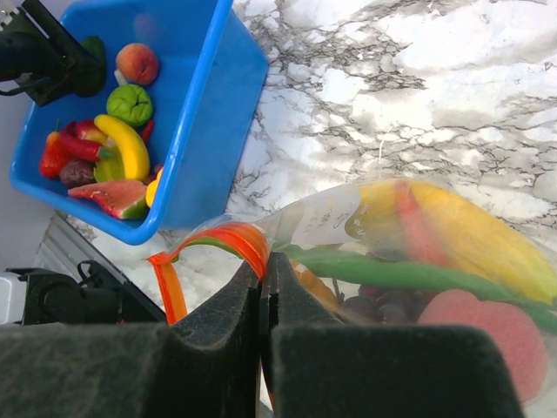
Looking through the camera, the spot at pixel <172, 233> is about 54.0 cm away.
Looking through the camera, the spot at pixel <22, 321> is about 44.6 cm away.
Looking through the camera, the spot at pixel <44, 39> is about 48.4 cm away.
